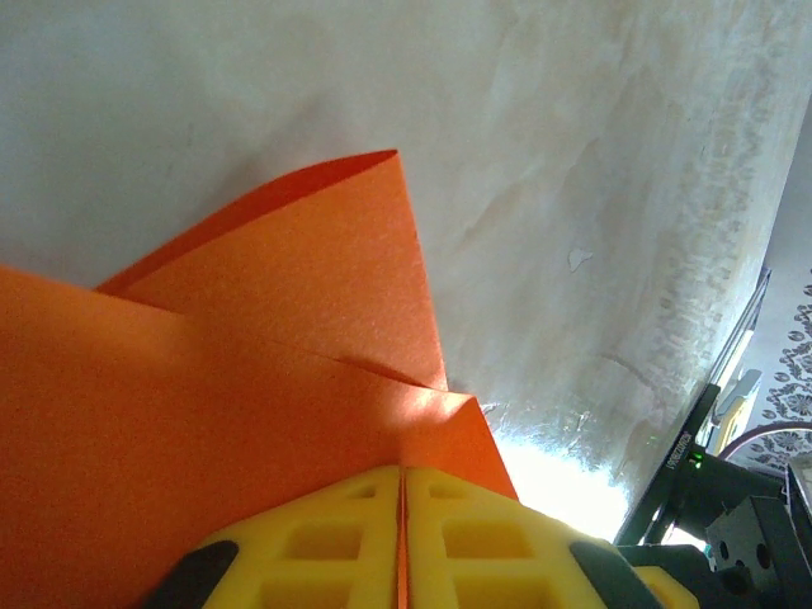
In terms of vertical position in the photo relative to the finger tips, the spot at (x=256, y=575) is further down.
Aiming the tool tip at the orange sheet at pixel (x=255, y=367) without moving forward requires 0.019m to the left and 0.038m up.
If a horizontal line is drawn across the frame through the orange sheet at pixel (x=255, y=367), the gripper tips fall below it.
